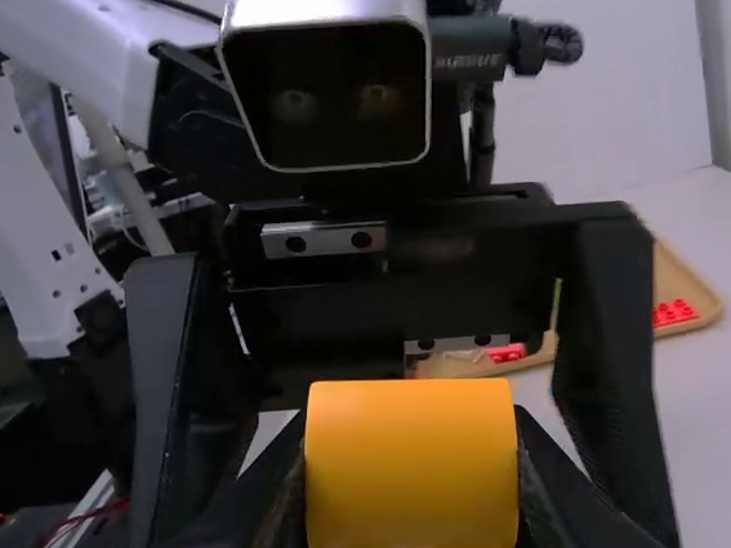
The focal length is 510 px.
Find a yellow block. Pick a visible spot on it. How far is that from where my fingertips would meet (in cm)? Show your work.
Where the fingertips would meet: pixel (415, 435), depth ≈ 9.5 cm
Yellow block: pixel (411, 459), depth ≈ 7.4 cm
Forward = object depth − fingertip depth = 7.4 − 9.5 = -2.1 cm
Right of the fingertips ≈ -0.1 cm
Down from the fingertips ≈ -0.4 cm
Distance = √(forward² + right² + down²) = √((-2.1)² + (-0.1)² + (-0.4)²) = 2.1 cm
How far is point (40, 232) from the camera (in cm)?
34.3
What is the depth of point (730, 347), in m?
0.43
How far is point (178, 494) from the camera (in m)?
0.10
